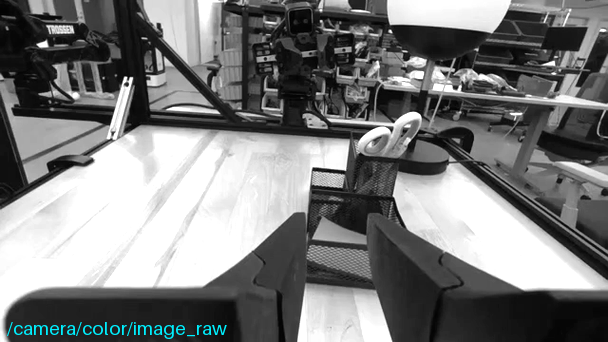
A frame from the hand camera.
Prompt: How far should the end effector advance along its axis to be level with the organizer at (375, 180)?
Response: 0.246 m

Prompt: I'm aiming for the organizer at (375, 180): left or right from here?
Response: right

